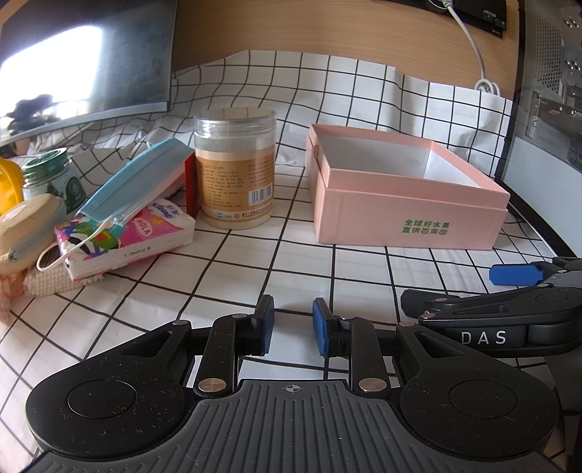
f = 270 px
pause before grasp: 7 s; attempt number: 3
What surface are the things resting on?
They are on a table covered with a white cloth that has a dark grid pattern.
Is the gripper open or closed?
Open
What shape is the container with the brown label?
Cylindrical
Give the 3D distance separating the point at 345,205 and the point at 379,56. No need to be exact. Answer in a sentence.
Between the point at 345,205 and the point at 379,56, the distance is 329 millimetres.
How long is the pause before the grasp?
7 s
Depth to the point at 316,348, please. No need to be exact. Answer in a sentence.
The scene depth at the point at 316,348 is 151 millimetres.
